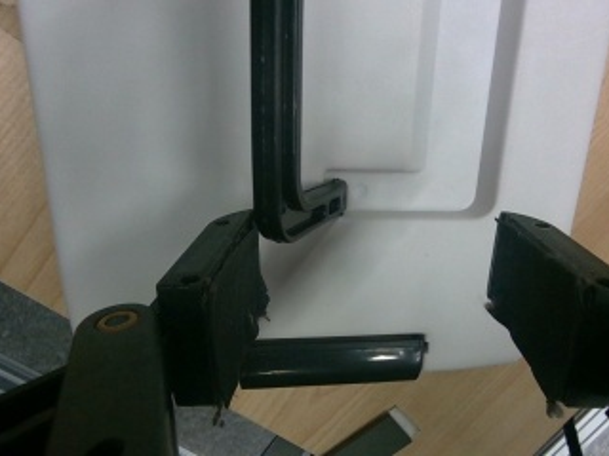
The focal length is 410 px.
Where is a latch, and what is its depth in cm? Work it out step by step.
Location: (330, 361)
Opposite edges: (332, 336), (334, 384)
Span in the image = sqrt((334 - 332)^2 + (384 - 336)^2) = 48 px
Actual span ≈ 1.8 cm
Distance = focal length * actual span / span in the image = 410 * 1.8 / 48 = 15.4 cm
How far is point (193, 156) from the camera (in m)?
0.128
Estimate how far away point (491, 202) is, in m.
0.143
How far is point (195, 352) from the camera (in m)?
0.070
